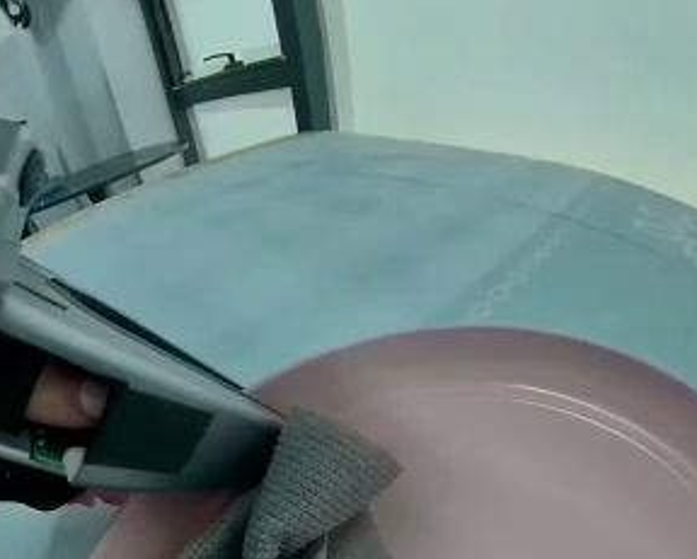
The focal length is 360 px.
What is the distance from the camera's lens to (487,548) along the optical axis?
0.107 m

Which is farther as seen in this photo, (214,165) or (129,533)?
(214,165)

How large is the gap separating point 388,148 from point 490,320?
0.476 metres

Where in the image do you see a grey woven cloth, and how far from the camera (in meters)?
(306, 485), 0.095 meters

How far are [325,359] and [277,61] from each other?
1377 millimetres

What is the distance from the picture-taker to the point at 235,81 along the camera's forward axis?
143.0 centimetres

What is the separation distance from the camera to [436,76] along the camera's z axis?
36.04 inches

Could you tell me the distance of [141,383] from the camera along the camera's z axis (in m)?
0.067

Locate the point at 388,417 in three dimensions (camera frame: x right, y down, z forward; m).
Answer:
(0.018, 0.055, 0.144)

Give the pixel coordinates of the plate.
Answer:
(628, 494)

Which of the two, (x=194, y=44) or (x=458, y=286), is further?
(x=194, y=44)

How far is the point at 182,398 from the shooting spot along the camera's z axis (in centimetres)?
7.5

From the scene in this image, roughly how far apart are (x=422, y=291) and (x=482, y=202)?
0.193 meters

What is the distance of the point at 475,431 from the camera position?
0.141 meters

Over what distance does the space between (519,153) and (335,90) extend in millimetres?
593

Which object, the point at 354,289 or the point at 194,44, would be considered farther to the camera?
the point at 194,44

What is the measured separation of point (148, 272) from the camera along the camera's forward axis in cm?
30.6

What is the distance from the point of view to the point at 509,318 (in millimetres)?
226

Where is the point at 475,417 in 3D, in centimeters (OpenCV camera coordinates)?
(5.4, 5.4, 14.4)
